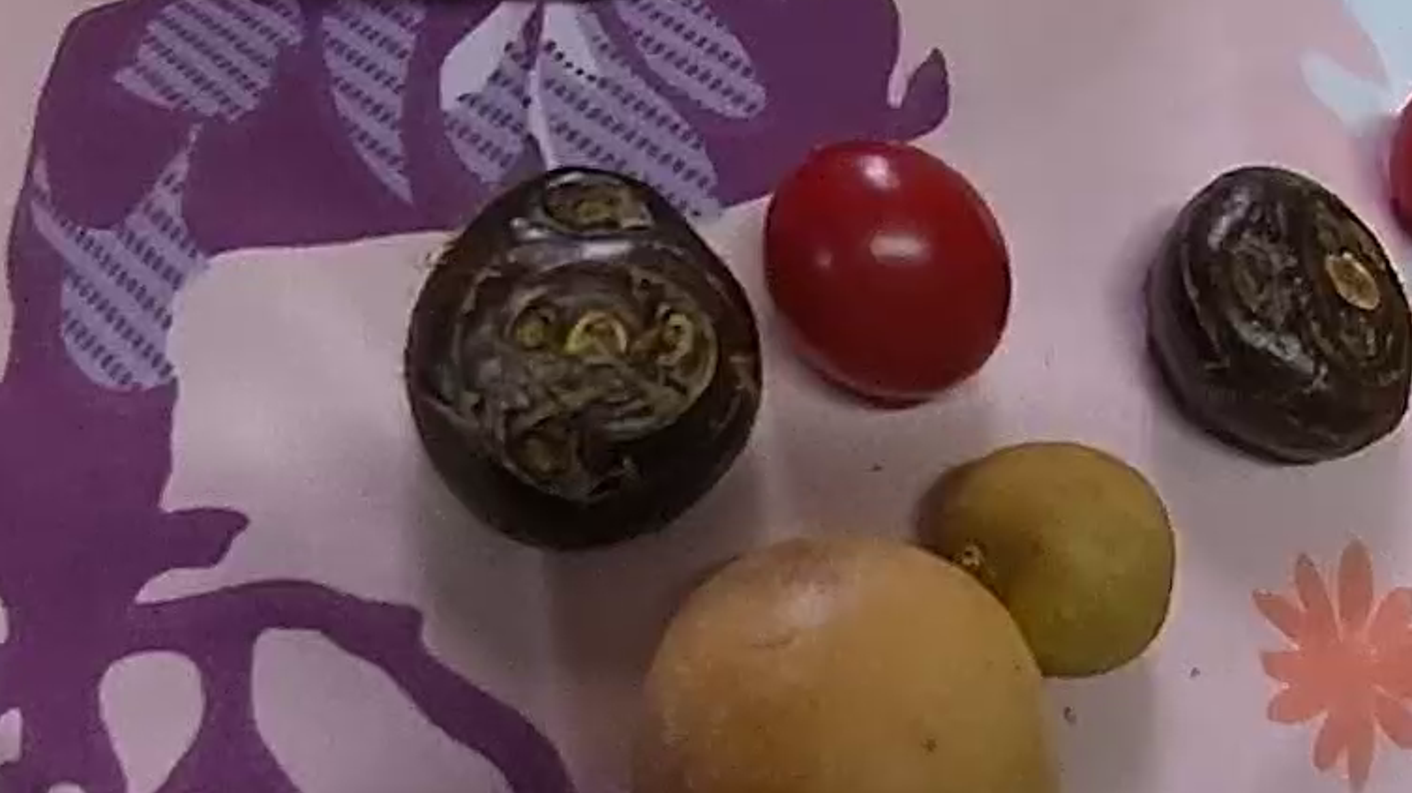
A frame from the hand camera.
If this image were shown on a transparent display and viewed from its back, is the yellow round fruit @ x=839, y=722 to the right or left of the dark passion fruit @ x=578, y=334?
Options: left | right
left
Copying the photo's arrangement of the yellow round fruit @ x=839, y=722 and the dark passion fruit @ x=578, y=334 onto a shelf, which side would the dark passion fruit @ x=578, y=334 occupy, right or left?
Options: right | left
left
